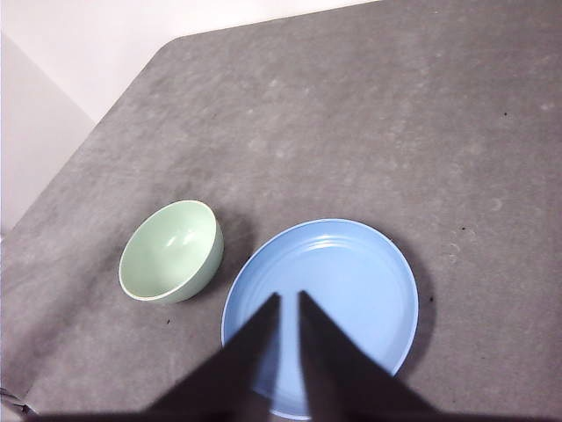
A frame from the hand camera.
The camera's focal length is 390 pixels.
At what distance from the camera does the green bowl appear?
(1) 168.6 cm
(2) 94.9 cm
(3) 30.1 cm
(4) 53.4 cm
4
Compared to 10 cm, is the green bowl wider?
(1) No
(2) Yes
2
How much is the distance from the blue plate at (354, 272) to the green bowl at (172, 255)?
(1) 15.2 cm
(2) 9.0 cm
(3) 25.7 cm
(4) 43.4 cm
3
